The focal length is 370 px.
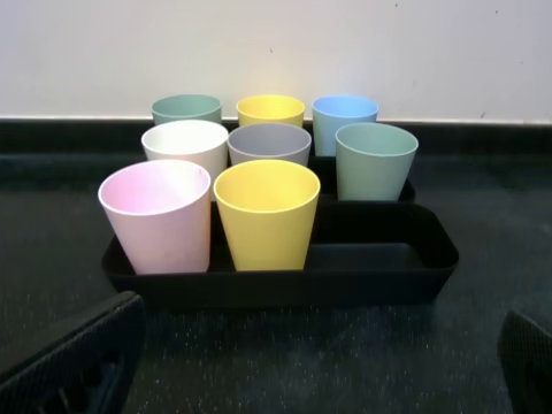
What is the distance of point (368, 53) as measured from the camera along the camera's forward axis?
485 mm

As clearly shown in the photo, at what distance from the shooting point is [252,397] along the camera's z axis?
235 mm

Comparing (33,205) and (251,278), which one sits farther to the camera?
(33,205)

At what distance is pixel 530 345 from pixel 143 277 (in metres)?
0.245

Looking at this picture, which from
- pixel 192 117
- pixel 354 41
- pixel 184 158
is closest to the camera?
pixel 184 158

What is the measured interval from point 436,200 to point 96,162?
43.9cm

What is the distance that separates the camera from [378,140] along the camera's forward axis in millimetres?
390

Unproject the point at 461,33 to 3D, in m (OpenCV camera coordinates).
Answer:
(0.244, -0.228, 0.469)

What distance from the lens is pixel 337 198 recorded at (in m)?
0.392

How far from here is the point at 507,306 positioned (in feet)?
0.963

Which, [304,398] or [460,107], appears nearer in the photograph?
[304,398]

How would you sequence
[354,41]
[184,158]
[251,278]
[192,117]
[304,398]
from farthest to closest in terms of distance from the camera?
1. [354,41]
2. [192,117]
3. [184,158]
4. [251,278]
5. [304,398]

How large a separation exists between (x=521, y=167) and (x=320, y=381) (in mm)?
458

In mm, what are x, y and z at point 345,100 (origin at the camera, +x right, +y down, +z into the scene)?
(93, -141, 486)

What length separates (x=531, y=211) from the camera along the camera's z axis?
41.5cm

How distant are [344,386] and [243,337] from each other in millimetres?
80

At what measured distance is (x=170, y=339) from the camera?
27.3 cm

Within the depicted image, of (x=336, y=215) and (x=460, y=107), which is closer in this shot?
(x=336, y=215)

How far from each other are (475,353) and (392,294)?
0.071 metres

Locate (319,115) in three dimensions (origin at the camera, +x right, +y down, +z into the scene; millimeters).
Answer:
(51, -107, 433)

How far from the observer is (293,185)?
312 millimetres

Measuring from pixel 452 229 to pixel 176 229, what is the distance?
286mm

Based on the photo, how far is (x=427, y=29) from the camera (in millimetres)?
467
